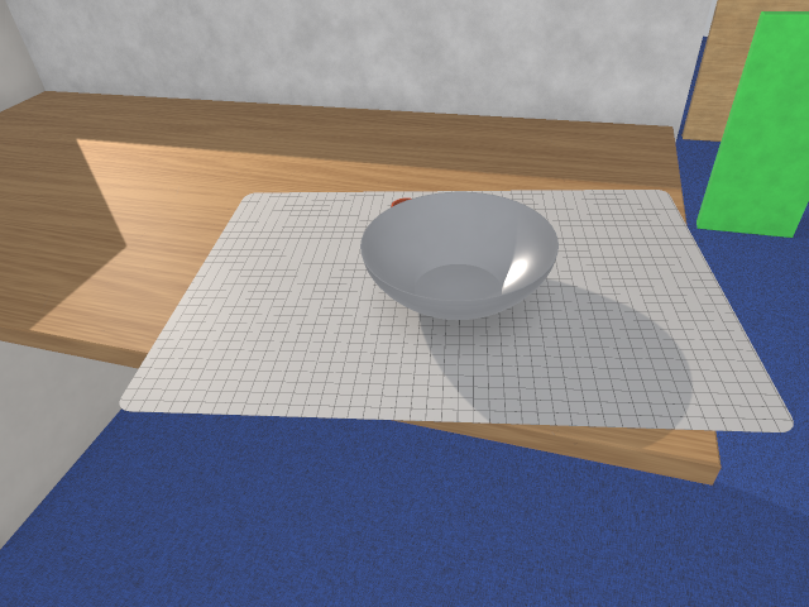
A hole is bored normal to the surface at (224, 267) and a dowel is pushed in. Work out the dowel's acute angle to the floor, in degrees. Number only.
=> 90
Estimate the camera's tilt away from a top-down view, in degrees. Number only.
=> 51
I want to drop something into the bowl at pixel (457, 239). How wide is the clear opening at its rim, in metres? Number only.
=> 0.21
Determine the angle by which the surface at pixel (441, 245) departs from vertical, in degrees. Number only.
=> 49
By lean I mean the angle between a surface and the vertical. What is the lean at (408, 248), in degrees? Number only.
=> 46
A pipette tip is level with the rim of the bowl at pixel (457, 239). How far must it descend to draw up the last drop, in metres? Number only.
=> 0.07
